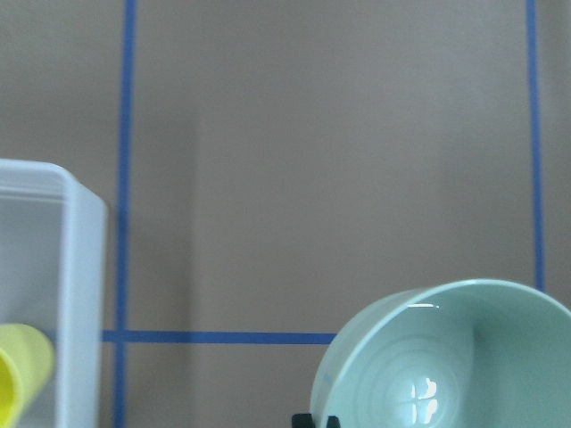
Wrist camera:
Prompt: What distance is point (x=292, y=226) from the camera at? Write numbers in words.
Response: Thirty-nine centimetres.

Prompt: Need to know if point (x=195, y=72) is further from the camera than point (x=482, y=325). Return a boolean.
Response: True

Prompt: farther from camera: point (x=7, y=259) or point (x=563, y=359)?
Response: Point (x=7, y=259).

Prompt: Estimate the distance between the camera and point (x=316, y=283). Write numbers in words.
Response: Thirty-nine centimetres.

